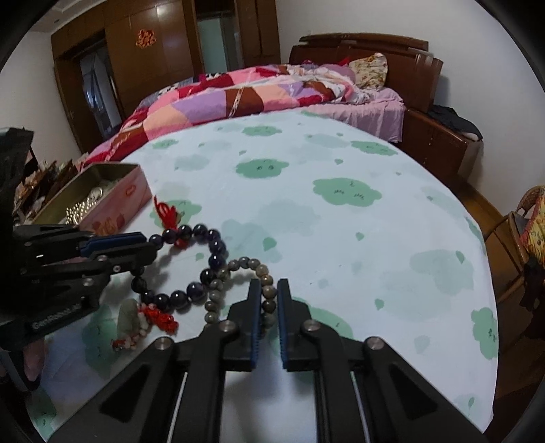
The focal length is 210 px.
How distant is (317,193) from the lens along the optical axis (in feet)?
0.666

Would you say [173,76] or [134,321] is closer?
[134,321]

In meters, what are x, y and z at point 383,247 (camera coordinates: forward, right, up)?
(0.148, 0.093, -0.012)

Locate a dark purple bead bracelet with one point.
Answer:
[214, 261]

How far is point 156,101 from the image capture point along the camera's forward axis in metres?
0.917

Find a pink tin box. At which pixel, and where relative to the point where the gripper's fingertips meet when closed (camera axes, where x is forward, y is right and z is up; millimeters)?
[115, 200], offset (55, -167, 71)

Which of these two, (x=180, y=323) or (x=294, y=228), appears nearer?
(x=180, y=323)

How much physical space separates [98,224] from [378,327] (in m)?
0.261

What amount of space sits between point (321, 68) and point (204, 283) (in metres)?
1.590

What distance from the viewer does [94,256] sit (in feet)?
0.339

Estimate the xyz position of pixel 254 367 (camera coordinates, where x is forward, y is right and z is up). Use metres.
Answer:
(0.067, -0.004, -0.051)

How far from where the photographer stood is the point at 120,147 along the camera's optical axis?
0.698m

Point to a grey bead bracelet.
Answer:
(238,264)

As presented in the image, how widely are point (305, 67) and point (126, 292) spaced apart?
2.221 meters

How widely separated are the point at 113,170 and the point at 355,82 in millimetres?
1607

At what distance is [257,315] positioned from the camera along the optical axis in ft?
0.287

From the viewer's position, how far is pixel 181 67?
2.156 m

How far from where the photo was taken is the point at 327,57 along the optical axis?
4.986ft

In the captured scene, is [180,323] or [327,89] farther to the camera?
[327,89]

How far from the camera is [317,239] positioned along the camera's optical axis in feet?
0.539
